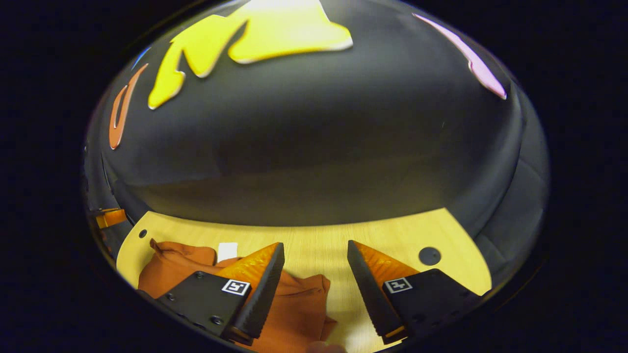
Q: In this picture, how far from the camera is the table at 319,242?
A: 0.304m
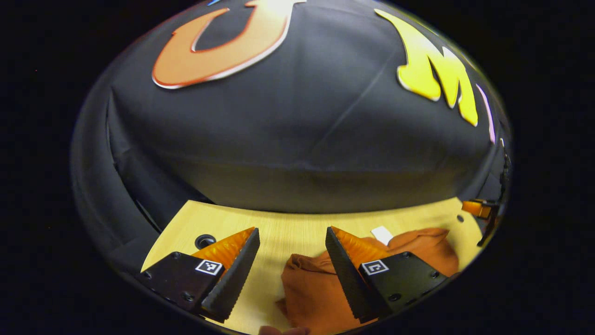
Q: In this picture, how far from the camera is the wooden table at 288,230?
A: 0.341m
